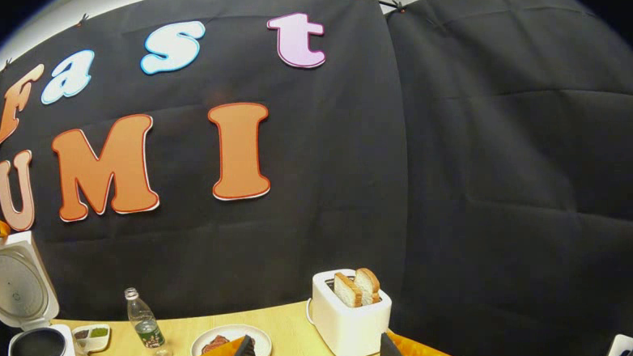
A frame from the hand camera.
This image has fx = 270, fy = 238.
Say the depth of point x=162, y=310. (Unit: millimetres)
I'd estimate 608 mm.
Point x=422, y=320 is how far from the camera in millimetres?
Depth: 720 mm.
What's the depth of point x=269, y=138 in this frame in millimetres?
Close to 727 mm.
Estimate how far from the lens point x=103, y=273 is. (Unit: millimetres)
Close to 543 mm.
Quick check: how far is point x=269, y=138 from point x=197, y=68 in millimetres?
Somewhere around 336 mm.
